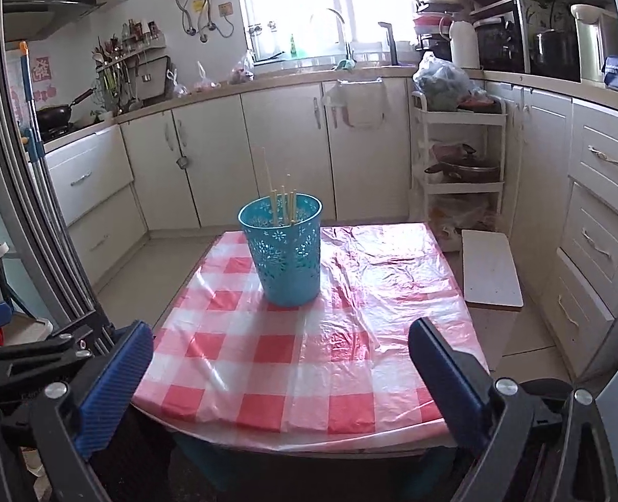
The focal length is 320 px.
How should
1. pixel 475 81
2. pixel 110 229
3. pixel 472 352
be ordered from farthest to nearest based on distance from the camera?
pixel 110 229
pixel 475 81
pixel 472 352

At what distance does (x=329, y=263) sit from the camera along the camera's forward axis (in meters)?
0.625

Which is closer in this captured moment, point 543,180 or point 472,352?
point 472,352

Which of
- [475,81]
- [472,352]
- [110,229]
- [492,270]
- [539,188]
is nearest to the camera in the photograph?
[472,352]

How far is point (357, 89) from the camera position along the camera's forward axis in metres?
1.081

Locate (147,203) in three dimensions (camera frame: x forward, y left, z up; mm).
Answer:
(1617, 919, 267)

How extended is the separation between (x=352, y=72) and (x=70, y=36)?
193.2cm

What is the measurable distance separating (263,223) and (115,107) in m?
1.876

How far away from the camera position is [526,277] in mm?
993

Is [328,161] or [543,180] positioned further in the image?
[328,161]

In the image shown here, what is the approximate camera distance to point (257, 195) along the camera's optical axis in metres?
1.531

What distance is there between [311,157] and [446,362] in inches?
54.44

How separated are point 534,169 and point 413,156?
57.9 centimetres

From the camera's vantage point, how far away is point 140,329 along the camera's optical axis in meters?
0.099

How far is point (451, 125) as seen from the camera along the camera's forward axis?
3.932 feet

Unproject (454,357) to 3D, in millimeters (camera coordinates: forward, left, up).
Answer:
(91, -48, -35)

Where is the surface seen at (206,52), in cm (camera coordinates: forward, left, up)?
(159.9, 61.7, 123.9)

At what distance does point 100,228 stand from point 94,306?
0.778 m

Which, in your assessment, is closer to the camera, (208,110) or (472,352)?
(472,352)

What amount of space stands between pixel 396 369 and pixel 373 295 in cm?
16.3

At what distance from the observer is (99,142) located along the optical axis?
1218 millimetres

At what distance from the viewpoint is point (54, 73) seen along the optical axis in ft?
4.181

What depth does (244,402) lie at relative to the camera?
0.364 metres
